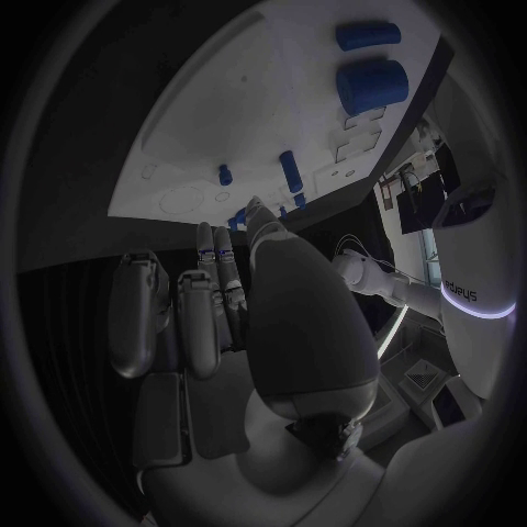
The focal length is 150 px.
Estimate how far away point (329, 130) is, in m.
0.142
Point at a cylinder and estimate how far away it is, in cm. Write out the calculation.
Pixel: (290, 167)
Edges: (284, 152), (297, 191)
Size in pixels = √((297 − 284)² + (191 − 152)²) = 41 px
True size ≈ 4.0 cm
Depth = focal length × true size ÷ size in pixels = 150 × 4.0 ÷ 41 = 14.6 cm
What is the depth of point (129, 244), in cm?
20.5
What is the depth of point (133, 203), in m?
0.133
